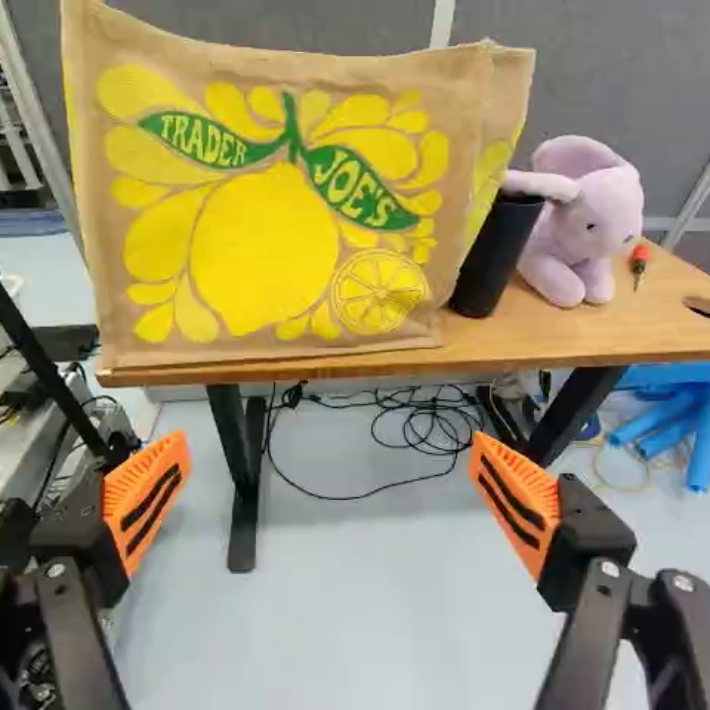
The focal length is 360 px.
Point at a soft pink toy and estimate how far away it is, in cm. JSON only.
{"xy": [596, 215], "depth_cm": 49.4}
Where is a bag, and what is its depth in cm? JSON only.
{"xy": [272, 222], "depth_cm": 41.7}
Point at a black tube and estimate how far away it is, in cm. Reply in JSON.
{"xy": [496, 258], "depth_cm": 47.0}
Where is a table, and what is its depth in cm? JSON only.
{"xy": [670, 332], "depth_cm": 52.5}
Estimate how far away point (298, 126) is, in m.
0.379
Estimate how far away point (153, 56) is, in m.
0.318
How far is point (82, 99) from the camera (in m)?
0.302
